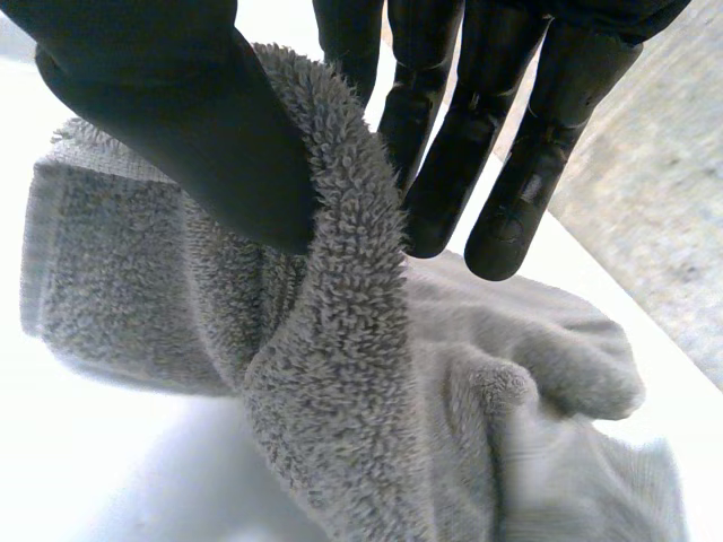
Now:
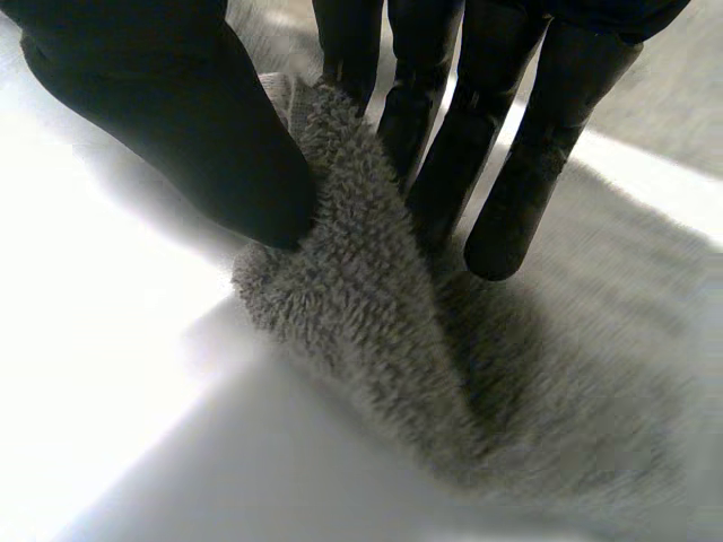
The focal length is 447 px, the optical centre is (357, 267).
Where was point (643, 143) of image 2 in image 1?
[675, 334]
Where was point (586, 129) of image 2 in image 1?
[630, 297]
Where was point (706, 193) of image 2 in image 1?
[708, 410]
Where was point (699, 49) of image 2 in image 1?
out of view
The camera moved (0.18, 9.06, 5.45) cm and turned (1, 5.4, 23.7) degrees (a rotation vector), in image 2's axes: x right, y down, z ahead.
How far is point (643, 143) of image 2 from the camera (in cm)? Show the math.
In image 1: (675, 334)
Lens distortion: small
Without the rotation = (675, 334) rotated by (-1, -5.4, -23.7) degrees = (618, 220)
Parallax in y = 220 - 143 = 77 px
Pixels from centre = 220 - 267 = -47 px
Depth = (focal length * move down - pixels from centre * move ahead) / parallax = (447 * 9.06 - (-47) * 5.45) / 77 = (4049.82 - (-256.15)) / 77 = 4305.97 / 77 = 55.9 cm
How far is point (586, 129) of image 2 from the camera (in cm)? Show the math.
In image 1: (630, 297)
Lens distortion: small
Without the rotation = (630, 297) rotated by (-1, -5.4, -23.7) degrees = (567, 205)
Parallax in y = 205 - 129 = 76 px
Pixels from centre = 205 - 267 = -62 px
Depth = (focal length * move down - pixels from centre * move ahead) / parallax = (447 * 9.06 - (-62) * 5.45) / 76 = (4049.82 - (-337.9)) / 76 = 4387.72 / 76 = 57.7 cm
